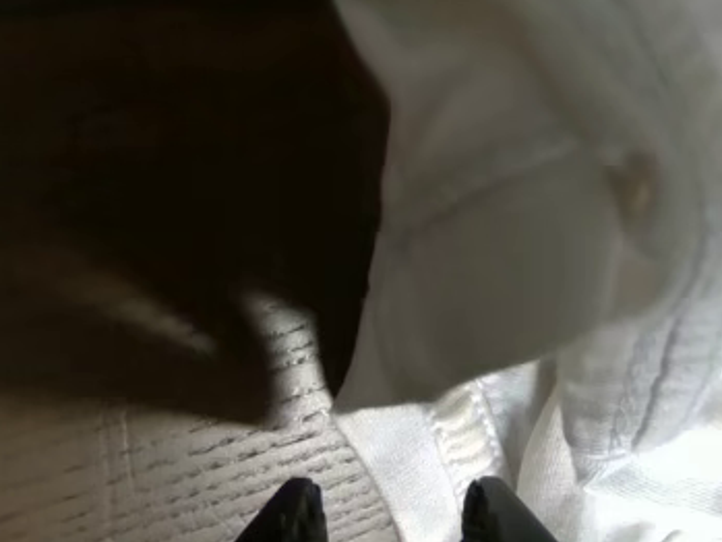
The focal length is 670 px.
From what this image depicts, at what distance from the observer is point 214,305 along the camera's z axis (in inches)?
3.84

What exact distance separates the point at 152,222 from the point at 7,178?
0.69 inches

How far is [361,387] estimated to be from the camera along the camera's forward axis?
10.4 centimetres

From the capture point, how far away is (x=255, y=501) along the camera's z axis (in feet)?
0.369

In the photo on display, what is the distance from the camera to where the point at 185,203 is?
91mm

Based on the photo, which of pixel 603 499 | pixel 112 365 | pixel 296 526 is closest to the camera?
pixel 296 526

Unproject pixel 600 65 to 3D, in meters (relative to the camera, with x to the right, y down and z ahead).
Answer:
(0.032, -0.027, 0.087)

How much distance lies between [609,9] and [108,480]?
0.324 feet

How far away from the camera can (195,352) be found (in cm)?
10.0

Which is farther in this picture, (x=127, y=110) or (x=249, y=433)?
(x=249, y=433)

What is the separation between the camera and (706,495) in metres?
0.129

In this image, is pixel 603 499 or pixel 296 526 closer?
pixel 296 526

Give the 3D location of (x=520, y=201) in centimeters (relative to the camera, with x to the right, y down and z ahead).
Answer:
(2.2, -1.0, 9.3)

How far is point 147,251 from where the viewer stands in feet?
0.303

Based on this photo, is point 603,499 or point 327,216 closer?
point 327,216

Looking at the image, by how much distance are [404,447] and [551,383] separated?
2.6 centimetres

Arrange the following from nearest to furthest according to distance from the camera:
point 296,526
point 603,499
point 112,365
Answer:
1. point 296,526
2. point 112,365
3. point 603,499

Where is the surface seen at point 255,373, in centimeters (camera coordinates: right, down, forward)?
(-1.6, 1.6, 10.3)

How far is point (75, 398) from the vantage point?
0.098 meters

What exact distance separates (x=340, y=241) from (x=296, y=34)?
2.9 centimetres

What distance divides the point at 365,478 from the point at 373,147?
0.056 m

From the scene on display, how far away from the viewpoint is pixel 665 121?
9.2 centimetres
